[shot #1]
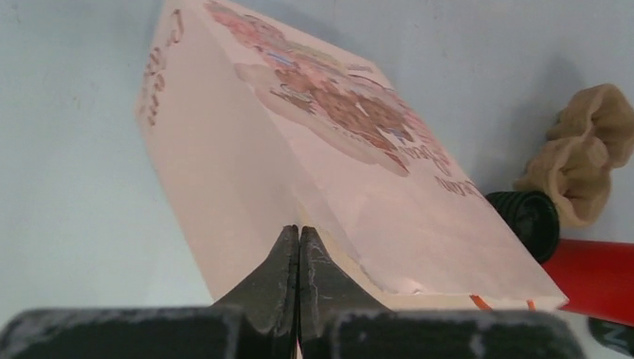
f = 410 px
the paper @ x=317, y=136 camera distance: 17 centimeters.
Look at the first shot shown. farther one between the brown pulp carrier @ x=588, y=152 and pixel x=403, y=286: The brown pulp carrier @ x=588, y=152.
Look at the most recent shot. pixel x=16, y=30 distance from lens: 36 centimeters.
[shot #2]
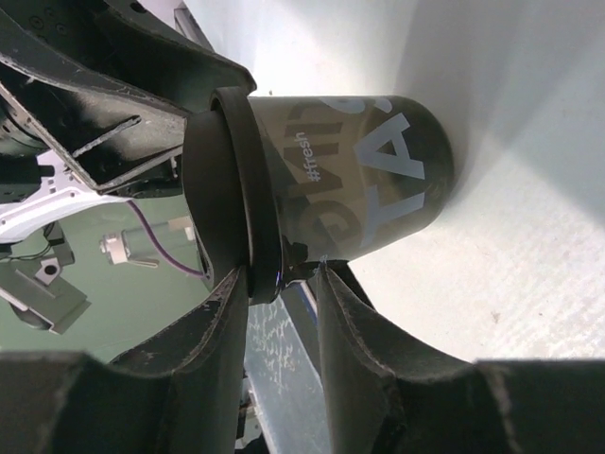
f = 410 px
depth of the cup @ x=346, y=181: 15 centimeters.
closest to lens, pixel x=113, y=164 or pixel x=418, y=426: Pixel x=418, y=426.
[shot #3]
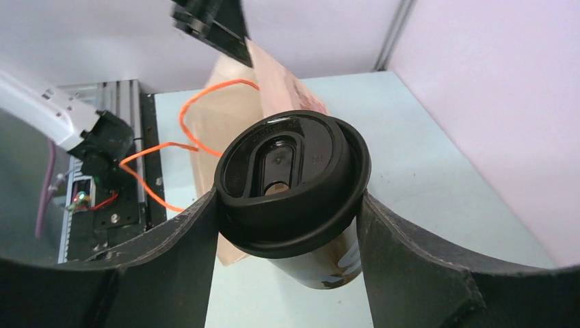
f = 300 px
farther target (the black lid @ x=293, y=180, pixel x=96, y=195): Pixel x=96, y=195.
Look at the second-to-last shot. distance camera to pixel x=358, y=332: 9 centimeters.
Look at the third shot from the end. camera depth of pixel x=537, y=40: 64 centimeters.
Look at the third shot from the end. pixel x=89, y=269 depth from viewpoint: 36 centimeters.
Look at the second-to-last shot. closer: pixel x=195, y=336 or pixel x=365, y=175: Pixel x=195, y=336.
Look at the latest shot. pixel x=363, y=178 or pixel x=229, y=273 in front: Pixel x=363, y=178.
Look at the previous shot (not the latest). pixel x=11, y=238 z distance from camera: 49 centimeters.
